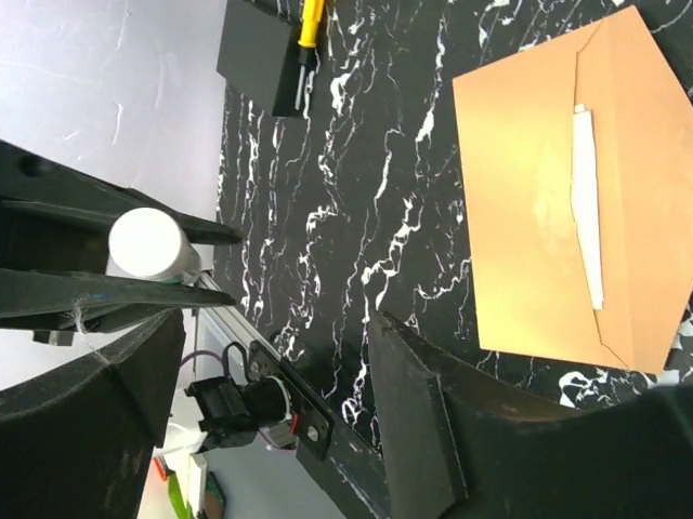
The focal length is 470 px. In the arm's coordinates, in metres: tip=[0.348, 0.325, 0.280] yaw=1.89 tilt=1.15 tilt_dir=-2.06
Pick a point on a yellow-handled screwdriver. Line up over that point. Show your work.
Yellow-handled screwdriver: pixel (308, 64)
Where the gripper would land: (627, 255)
Gap right in the image ≈ -0.318 m
Gap up in the image ≈ 0.179 m
Image right, in the arm's axes = (cos(yaw), sin(yaw)) = (cos(1.89), sin(1.89)) = (-0.314, 0.949)
Image up, in the arm's axes = (-sin(yaw), cos(yaw)) = (-0.949, -0.314)
Move = gap right × image right + gap up × image up = -0.318 × (-0.314, 0.949) + 0.179 × (-0.949, -0.314) = (-0.070, -0.358) m
Target = tip + move = (0.348, 0.325) + (-0.070, -0.358) = (0.278, -0.033) m
Length of the move = √((-0.070)² + (-0.358)²) = 0.365 m
Lined up before moving (within 0.02 m)? 0.365 ≥ 0.02, so no
